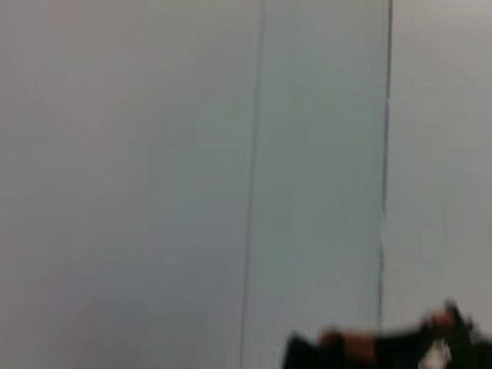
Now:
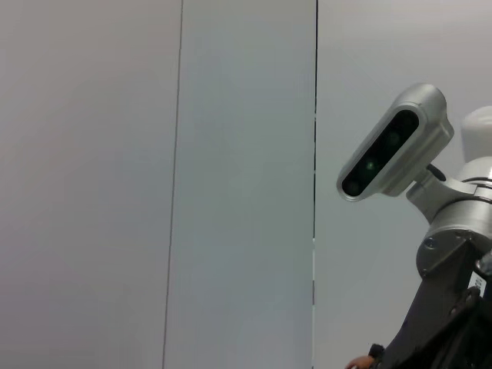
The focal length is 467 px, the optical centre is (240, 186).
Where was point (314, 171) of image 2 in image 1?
[385, 152]
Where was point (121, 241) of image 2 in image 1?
[209, 215]
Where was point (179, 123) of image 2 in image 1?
[258, 106]
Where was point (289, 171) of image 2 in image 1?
[360, 152]
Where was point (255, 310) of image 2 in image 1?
[326, 284]
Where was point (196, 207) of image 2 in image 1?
[273, 185]
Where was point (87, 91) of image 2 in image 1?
[180, 79]
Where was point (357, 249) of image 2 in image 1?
[428, 229]
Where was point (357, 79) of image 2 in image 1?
[431, 59]
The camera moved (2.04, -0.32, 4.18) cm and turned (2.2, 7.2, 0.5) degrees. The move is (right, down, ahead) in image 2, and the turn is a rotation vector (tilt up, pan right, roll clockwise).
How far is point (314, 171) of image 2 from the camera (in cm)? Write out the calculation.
In image 1: (385, 152)
Lens distortion: small
Corrected for the turn = (385, 152) rotated by (-2.2, -7.2, -0.5) degrees = (322, 170)
Disparity in x = 322 - 314 = 8 px, too small to triangulate
Depth by eye: about 86.1 cm
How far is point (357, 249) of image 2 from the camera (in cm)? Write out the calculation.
In image 1: (428, 229)
Lens distortion: small
Corrected for the turn = (428, 229) rotated by (-2.2, -7.2, -0.5) degrees = (364, 244)
Disparity in x = 364 - 357 = 7 px, too small to triangulate
Depth by eye: about 82.3 cm
